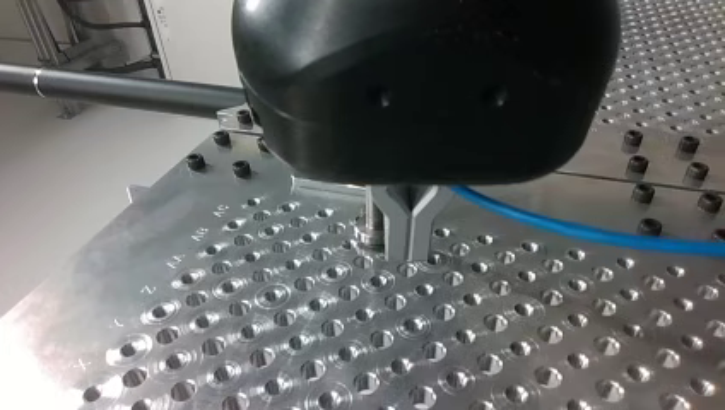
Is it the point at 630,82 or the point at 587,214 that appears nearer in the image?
the point at 587,214

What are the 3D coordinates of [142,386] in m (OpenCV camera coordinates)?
(-0.078, 0.057, 0.180)

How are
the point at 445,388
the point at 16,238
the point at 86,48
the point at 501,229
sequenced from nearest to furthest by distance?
the point at 445,388, the point at 501,229, the point at 16,238, the point at 86,48

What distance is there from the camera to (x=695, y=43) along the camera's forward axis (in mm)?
439

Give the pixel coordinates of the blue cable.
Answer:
(590, 229)

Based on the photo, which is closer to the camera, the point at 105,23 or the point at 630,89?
the point at 630,89

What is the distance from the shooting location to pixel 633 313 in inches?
8.04

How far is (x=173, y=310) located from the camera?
0.21 m

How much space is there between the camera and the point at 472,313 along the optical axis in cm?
20.7

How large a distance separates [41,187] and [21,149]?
0.30 meters

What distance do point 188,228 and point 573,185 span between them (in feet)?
0.66

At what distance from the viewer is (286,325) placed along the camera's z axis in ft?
0.67

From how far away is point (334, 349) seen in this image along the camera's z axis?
0.19 metres

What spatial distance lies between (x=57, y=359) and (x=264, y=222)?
0.10m

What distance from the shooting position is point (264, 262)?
0.768ft

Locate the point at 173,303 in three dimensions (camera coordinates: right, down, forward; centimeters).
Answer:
(-7.9, 3.3, 21.2)

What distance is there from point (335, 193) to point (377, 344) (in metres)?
0.10

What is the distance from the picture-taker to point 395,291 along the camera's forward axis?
21.8 cm
